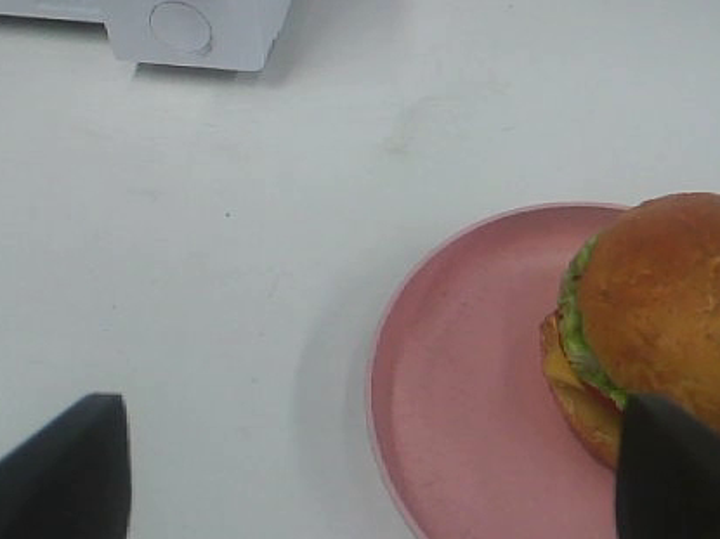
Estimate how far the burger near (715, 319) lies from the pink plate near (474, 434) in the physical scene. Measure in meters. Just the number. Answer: 0.121
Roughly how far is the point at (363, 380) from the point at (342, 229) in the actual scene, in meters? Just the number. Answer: 0.094
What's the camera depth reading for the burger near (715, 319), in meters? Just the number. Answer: 0.306
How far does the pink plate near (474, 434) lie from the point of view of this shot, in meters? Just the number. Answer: 0.383
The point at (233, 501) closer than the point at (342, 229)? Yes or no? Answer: Yes.
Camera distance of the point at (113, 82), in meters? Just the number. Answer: 0.542
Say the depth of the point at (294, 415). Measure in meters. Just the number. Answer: 0.394
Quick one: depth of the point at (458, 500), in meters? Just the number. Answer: 0.365
